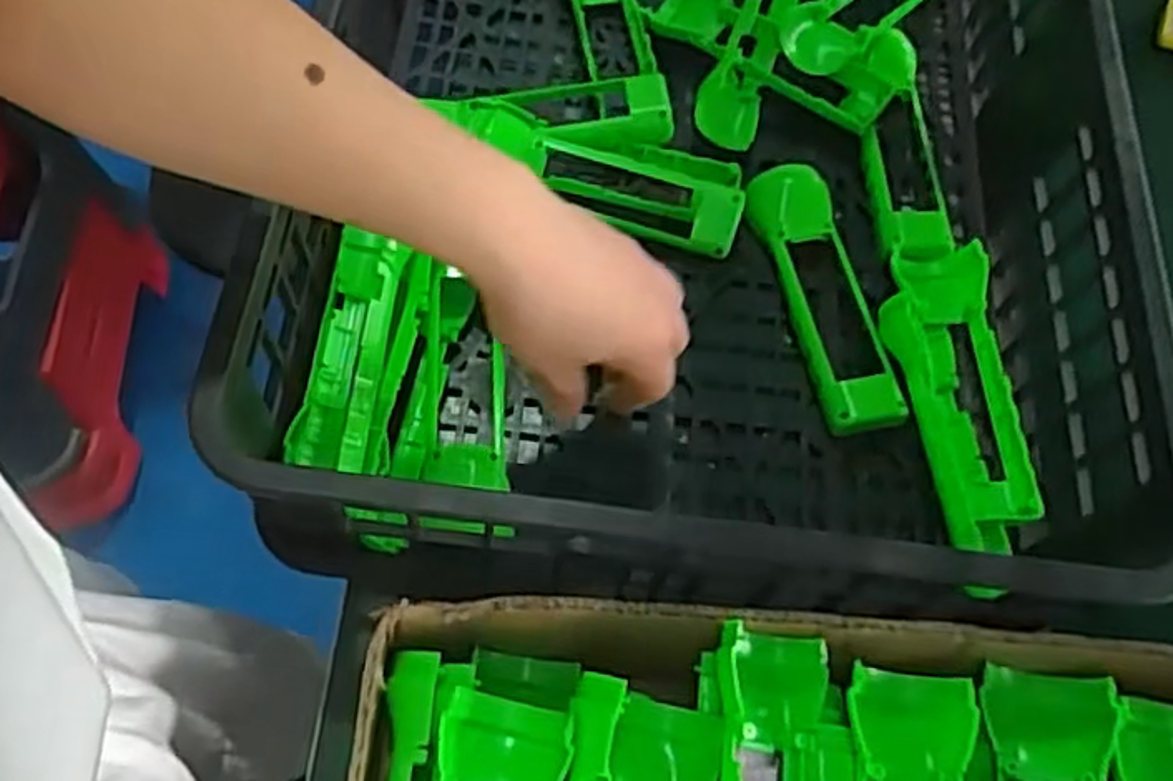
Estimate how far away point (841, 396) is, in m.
0.562
